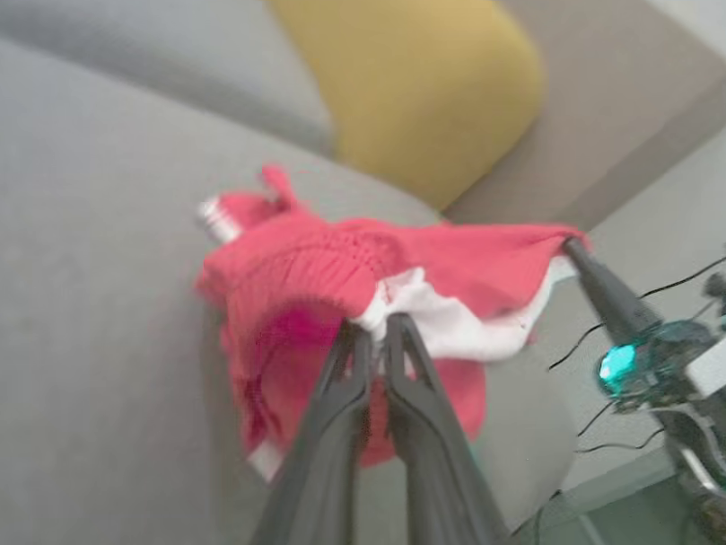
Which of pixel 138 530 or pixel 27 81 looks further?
pixel 27 81

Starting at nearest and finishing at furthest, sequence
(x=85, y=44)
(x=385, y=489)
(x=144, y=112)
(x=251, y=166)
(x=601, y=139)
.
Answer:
(x=385, y=489) → (x=144, y=112) → (x=251, y=166) → (x=85, y=44) → (x=601, y=139)

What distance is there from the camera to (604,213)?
3.292 feet

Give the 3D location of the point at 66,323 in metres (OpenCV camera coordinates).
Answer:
(-0.151, 0.026, 0.224)

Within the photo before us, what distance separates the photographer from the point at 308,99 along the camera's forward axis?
81.8 cm

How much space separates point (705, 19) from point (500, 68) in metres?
0.662

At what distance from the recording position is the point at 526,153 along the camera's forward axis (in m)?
0.962

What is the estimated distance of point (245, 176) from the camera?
42.2 cm

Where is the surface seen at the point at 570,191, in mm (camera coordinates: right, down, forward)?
(429, -167, 895)

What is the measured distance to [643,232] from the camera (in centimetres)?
103.2

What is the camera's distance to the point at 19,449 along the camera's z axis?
181mm

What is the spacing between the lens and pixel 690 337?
27.4cm

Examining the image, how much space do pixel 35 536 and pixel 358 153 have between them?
804 mm

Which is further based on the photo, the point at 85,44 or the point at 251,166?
the point at 85,44

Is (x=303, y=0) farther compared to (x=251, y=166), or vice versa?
(x=303, y=0)

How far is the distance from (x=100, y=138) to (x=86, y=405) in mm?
210

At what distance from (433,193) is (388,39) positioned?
0.321 meters

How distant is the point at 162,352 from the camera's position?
0.821ft

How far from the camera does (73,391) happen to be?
0.682 feet

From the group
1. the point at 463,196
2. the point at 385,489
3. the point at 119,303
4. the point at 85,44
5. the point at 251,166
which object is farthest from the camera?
the point at 463,196

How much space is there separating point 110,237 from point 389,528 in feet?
0.867

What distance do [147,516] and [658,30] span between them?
3.476ft

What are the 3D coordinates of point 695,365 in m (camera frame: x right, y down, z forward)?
(0.200, 0.056, 0.250)
